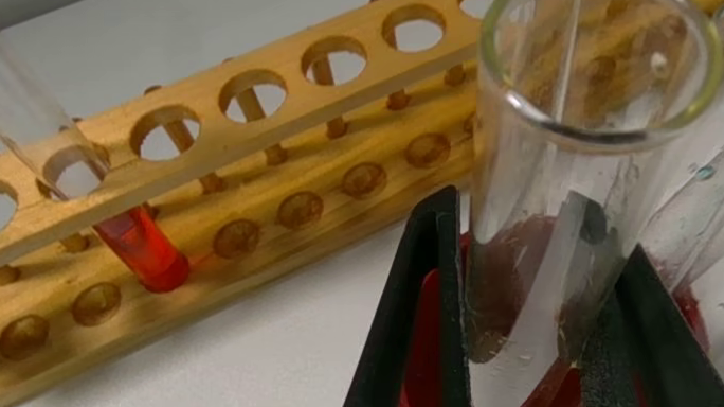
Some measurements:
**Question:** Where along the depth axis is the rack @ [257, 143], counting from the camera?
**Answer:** 22.3 centimeters

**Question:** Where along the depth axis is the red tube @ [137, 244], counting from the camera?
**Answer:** 25.5 centimeters

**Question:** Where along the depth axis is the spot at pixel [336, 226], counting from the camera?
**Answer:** 28.6 centimeters

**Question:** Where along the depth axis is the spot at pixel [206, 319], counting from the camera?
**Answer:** 28.7 centimeters

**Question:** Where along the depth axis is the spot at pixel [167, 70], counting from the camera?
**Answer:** 36.9 centimeters

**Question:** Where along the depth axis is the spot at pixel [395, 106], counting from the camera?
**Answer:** 31.1 centimeters

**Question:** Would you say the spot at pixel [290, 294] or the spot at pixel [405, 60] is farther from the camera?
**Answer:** the spot at pixel [290, 294]

